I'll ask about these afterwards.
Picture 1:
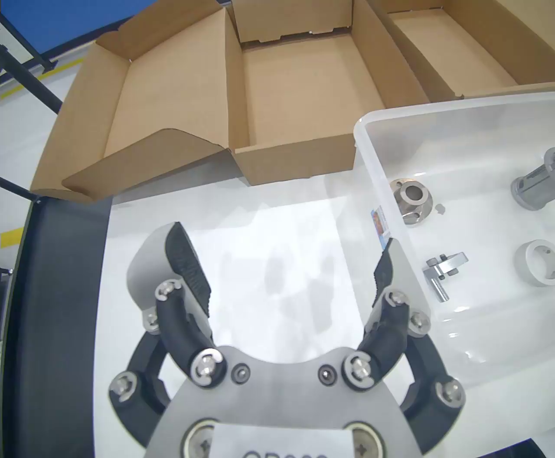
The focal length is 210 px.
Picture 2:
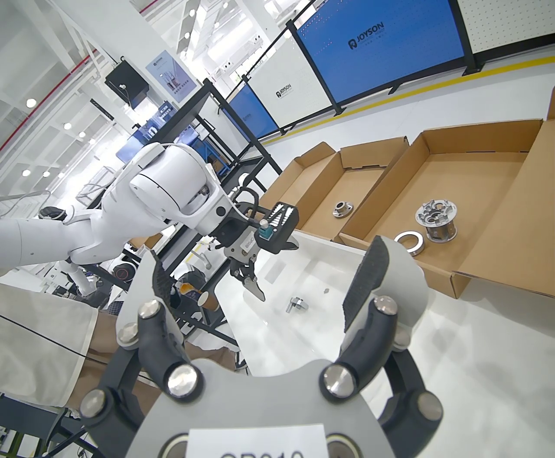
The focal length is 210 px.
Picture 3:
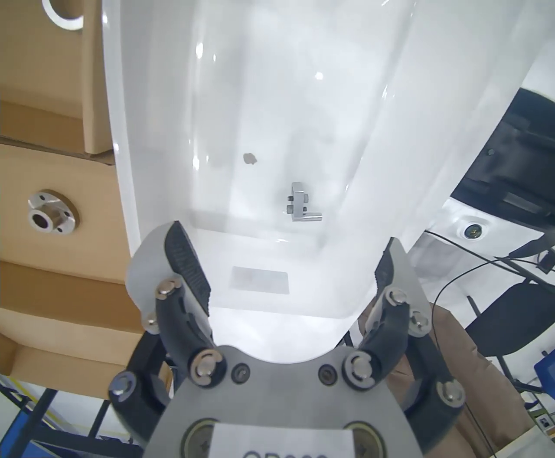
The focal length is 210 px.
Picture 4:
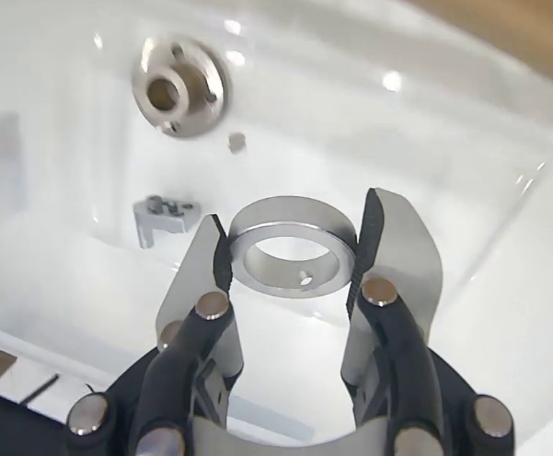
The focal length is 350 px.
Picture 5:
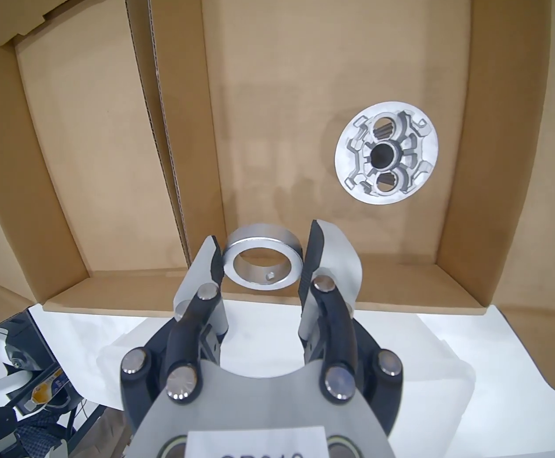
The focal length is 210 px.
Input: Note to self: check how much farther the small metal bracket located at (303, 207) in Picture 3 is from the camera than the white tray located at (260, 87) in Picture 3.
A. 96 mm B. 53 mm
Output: B.
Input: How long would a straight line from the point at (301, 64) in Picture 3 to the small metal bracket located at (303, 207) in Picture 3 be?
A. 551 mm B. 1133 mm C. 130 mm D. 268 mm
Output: C.
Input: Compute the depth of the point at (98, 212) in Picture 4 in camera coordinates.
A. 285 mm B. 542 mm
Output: A.
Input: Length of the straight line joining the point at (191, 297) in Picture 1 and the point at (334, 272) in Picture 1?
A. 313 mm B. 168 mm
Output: B.
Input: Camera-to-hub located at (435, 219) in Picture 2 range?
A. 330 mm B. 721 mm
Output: A.
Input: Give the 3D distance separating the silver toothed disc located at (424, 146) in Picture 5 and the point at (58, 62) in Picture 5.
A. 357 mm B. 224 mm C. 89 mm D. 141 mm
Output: A.
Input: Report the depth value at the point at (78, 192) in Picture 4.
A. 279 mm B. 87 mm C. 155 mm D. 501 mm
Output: A.
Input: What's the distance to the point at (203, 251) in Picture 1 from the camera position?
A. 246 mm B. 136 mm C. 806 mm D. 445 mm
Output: A.
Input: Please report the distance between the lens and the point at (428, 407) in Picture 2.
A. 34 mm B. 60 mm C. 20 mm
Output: B.
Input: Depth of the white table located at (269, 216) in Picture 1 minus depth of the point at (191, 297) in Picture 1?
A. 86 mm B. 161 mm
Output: B.
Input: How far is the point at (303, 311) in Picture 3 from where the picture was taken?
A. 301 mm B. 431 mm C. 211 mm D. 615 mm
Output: C.
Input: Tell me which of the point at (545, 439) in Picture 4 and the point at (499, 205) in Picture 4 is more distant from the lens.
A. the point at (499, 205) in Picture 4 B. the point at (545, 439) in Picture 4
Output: B.
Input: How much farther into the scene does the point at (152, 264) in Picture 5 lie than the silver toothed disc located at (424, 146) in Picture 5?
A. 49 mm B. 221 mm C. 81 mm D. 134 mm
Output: D.
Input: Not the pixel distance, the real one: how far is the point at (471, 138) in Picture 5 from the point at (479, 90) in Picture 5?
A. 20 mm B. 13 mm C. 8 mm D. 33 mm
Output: D.
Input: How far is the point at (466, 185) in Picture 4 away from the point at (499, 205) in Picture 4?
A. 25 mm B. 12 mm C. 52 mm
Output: A.
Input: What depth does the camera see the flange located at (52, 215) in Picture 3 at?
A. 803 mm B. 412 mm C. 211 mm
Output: C.
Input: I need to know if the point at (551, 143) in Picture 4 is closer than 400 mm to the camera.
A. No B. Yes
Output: B.
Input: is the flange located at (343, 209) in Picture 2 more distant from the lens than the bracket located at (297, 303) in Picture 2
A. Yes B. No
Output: A.
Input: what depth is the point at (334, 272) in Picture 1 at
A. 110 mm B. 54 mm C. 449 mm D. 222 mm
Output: D.
